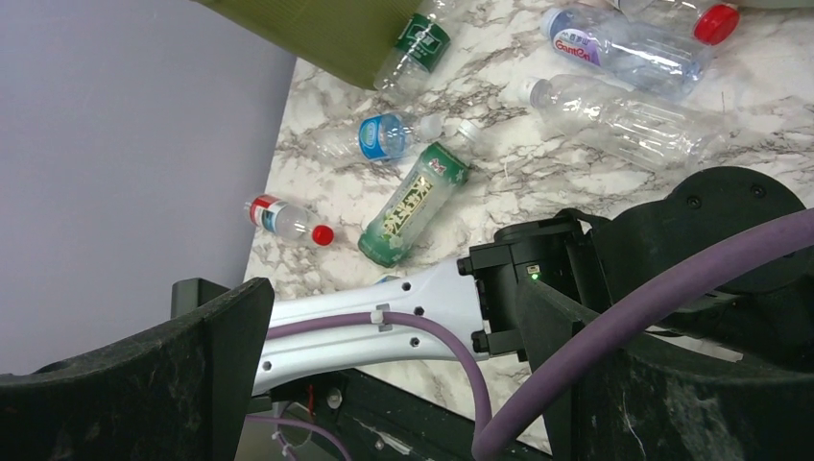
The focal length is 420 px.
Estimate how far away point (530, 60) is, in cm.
53.0
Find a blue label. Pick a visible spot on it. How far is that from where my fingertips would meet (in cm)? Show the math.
Where the fingertips would meet: pixel (390, 284), depth ≈ 14.9 cm
Blue label: pixel (369, 130), depth ≈ 60.1 cm
Forward = object depth - fingertip depth = 60.1 - 14.9 = 45.2 cm
Right of the fingertips ≈ -5.2 cm
Down from the fingertips ≈ -16.7 cm
Distance = √(forward² + right² + down²) = √(45.2² + (-5.2)² + (-16.7)²) = 48.5 cm
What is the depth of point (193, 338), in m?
0.10
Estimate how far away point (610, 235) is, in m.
0.21
